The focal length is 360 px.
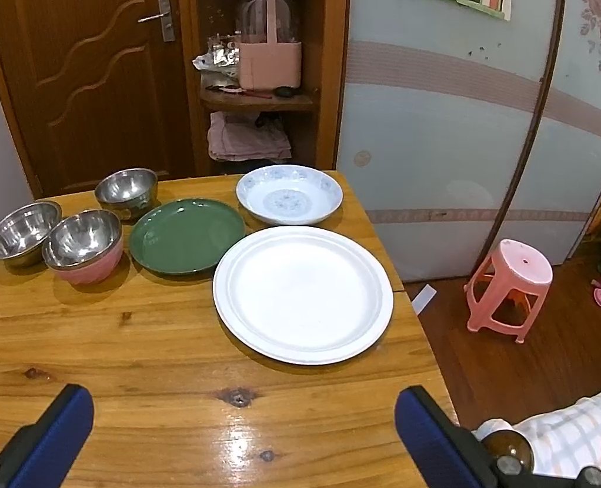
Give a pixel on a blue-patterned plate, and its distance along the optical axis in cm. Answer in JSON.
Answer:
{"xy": [289, 194], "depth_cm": 63.2}

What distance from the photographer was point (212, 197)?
2.053 ft

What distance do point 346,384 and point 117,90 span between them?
1.458 metres

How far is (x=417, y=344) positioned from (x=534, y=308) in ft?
3.493

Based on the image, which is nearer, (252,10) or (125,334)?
(125,334)

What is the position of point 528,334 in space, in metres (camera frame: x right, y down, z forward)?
(0.998, 0.347, 1.290)

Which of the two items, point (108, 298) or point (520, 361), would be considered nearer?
point (108, 298)

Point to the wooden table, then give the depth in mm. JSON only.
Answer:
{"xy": [154, 348], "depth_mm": 383}

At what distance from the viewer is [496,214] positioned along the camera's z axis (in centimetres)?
130.1

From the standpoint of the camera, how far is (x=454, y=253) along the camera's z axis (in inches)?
55.13

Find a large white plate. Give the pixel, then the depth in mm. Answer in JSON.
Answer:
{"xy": [303, 302], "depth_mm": 455}

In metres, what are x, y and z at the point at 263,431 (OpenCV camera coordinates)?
(-0.033, 0.186, 0.322)

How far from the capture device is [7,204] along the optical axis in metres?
1.187

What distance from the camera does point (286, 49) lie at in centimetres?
91.4

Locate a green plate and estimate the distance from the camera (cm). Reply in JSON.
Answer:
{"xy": [187, 236], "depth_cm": 52.8}

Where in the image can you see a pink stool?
[510, 289]

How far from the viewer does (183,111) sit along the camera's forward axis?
4.671ft

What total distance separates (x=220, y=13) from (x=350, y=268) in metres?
1.204

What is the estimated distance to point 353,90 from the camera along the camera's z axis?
34.74 inches

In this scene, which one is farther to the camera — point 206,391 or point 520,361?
point 520,361

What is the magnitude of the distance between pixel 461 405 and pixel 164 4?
1799 mm

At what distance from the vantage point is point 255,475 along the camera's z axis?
0.938 ft
